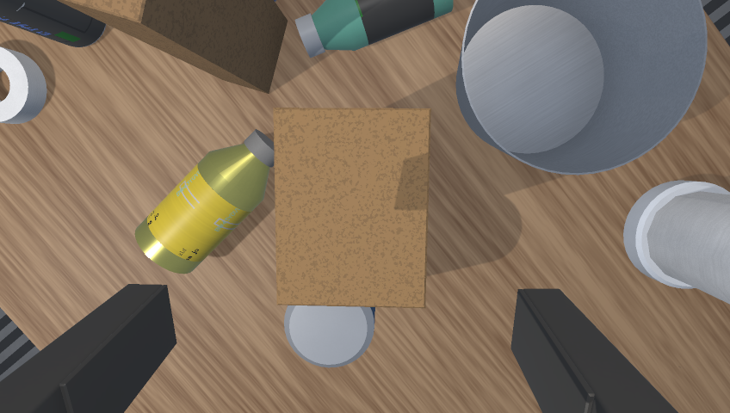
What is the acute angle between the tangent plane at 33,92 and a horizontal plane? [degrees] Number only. 90
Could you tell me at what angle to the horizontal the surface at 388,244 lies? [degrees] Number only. 0
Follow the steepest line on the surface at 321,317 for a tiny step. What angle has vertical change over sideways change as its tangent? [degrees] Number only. 0
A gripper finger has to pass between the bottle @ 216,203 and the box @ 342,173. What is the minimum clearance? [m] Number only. 0.036
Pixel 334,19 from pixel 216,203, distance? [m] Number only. 0.163
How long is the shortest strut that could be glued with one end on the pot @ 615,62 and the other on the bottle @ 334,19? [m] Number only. 0.021
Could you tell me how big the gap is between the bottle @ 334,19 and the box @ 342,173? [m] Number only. 0.060
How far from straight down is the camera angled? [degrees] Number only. 7
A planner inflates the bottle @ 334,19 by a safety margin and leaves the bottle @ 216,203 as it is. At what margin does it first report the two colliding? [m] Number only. 0.071
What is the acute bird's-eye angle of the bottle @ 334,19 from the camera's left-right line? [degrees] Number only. 21
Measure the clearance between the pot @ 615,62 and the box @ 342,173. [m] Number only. 0.038
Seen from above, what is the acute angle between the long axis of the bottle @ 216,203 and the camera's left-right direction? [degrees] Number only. 44
